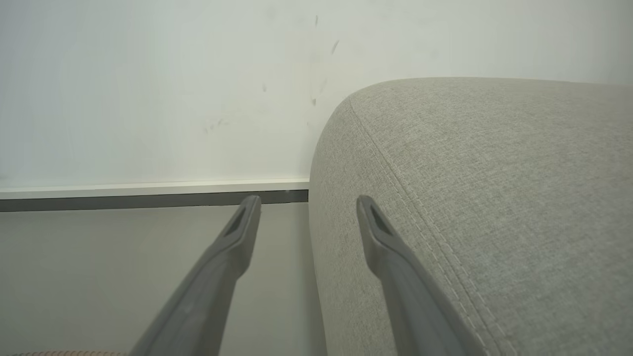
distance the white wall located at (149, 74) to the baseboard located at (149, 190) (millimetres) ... 247
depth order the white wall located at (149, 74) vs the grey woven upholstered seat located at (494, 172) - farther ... white wall
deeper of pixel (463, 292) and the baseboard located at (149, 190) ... baseboard located at (149, 190)
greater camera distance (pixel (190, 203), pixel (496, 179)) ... pixel (190, 203)
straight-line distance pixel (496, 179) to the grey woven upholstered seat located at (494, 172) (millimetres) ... 6
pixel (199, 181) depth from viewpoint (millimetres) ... 535
